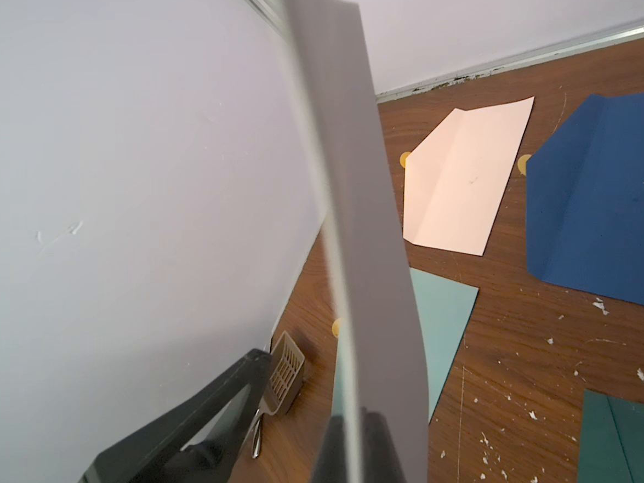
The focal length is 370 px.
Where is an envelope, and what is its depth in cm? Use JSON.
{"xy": [459, 165], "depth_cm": 55.1}
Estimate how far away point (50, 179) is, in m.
0.526
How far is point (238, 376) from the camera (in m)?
0.192
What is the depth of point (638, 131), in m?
0.390
